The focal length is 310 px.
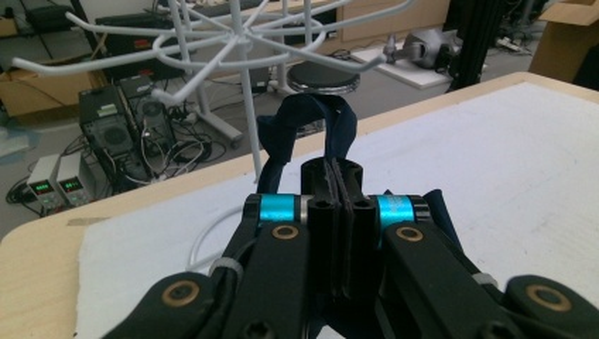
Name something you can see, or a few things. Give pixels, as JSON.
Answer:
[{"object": "dark blue fabric strap", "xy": [311, 119]}]

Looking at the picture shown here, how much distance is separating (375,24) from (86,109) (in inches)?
108.10

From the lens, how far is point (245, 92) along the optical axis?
0.209 meters

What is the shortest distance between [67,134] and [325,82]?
5.579ft

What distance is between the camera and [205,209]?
35.0 cm

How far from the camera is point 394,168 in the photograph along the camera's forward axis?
0.401m

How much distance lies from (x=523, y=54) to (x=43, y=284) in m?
3.719

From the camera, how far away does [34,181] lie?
4.037 ft

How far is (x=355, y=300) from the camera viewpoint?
82 mm

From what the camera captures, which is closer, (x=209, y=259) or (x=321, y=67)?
(x=209, y=259)

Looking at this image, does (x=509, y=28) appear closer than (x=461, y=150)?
No

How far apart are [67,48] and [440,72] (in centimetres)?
288.8

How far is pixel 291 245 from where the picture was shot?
0.067 meters

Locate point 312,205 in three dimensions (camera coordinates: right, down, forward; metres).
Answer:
(0.004, 0.010, 0.082)

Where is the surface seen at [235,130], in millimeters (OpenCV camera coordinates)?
(-348, -209, 1689)

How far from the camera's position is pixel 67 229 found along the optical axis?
0.361 metres

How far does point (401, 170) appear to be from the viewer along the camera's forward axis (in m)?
0.398

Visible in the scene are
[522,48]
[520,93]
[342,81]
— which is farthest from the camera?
[522,48]
